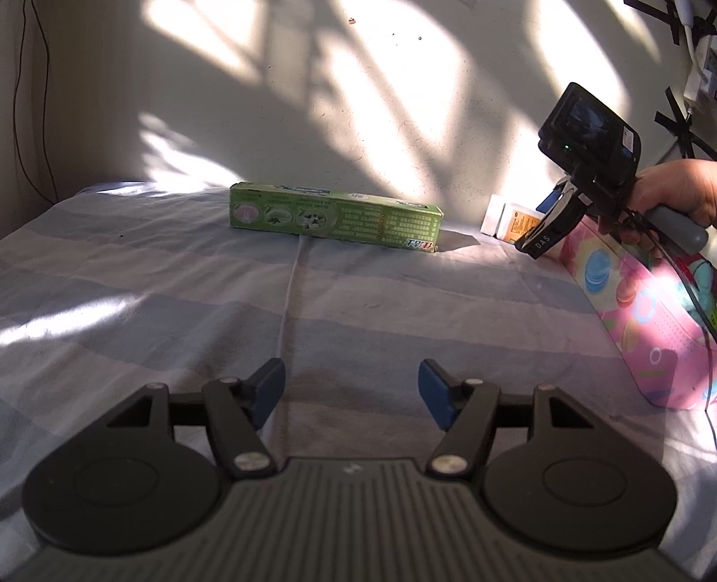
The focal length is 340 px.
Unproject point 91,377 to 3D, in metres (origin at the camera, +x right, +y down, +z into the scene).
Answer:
(-0.142, 0.049, 0.138)

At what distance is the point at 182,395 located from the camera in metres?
0.088

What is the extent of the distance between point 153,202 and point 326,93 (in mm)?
240

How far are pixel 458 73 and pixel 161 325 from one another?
38.2 cm

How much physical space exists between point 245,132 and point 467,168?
0.906ft

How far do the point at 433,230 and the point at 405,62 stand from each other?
200 millimetres

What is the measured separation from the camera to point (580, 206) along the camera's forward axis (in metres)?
0.253

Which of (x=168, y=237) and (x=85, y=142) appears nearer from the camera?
(x=168, y=237)

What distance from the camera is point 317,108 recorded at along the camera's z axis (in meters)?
0.346

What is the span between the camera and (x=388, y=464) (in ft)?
0.202

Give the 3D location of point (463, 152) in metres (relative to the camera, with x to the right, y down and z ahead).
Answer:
(0.137, -0.164, 0.366)

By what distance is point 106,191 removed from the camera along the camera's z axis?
0.354m

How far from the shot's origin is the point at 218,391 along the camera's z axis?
0.091 metres

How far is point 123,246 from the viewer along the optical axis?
0.250 metres

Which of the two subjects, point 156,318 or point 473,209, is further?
point 473,209

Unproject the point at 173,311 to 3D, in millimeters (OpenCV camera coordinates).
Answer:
(-113, 15, 193)

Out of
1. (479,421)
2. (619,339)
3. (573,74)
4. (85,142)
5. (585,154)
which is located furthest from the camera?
(85,142)

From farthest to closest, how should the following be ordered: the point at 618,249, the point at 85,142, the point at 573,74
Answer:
the point at 85,142 → the point at 573,74 → the point at 618,249

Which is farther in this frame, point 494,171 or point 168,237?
point 494,171

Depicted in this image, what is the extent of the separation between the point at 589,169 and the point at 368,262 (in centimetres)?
19.6

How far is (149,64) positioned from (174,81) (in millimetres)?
52

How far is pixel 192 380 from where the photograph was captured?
0.500ft

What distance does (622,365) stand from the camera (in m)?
0.199
